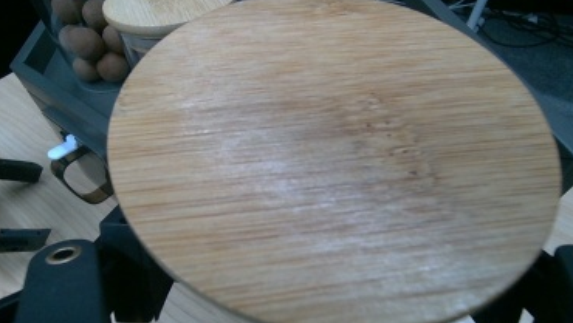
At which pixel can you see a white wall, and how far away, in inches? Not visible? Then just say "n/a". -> n/a
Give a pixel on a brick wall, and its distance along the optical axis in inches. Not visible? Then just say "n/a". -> n/a
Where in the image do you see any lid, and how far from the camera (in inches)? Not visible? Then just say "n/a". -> column 333, row 150, 3 in
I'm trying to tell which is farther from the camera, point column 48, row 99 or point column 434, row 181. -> point column 48, row 99
